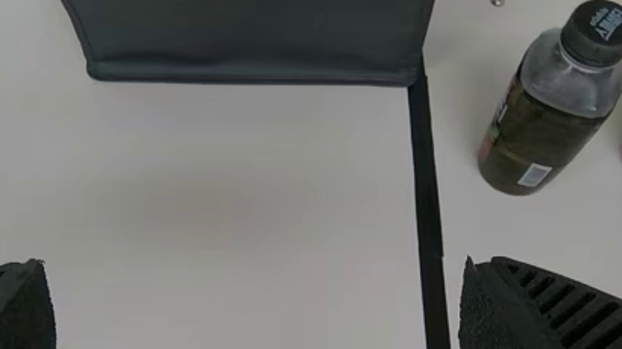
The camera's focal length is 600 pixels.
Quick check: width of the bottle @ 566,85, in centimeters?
6.5

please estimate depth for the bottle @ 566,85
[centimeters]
38.2

